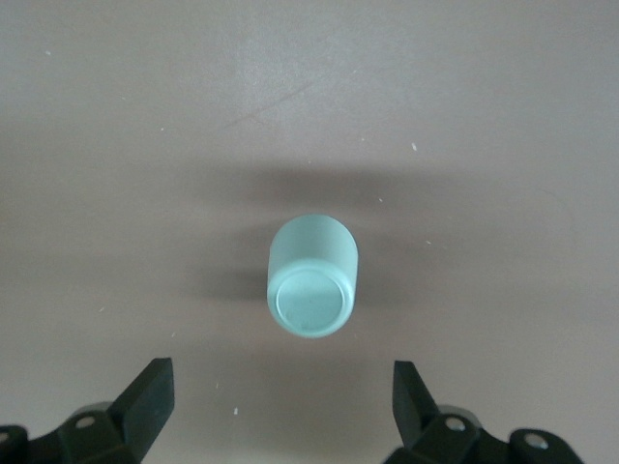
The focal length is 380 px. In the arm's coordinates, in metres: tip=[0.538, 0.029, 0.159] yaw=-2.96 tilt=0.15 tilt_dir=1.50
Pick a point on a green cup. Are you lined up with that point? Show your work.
Green cup: at (311, 275)
Going straight down, the gripper lands at: (297, 298)
Offset right in the image ~ 0.009 m
Offset up in the image ~ 0.016 m
Image right, in the arm's axes = (cos(yaw), sin(yaw)) = (cos(-2.96), sin(-2.96)) = (-0.984, -0.181)
Image up, in the arm's axes = (-sin(yaw), cos(yaw)) = (0.181, -0.984)
Move = offset right * image right + offset up * image up = 0.009 * (-0.984, -0.181) + 0.016 * (0.181, -0.984) = (-0.006, -0.017) m
Target = tip + move = (0.538, 0.029) + (-0.006, -0.017) = (0.532, 0.012) m
Distance to move = sqrt((-0.006)**2 + (-0.017)**2) = 0.018 m
Lined up (within 0.02 m)? 0.018 < 0.02, so yes
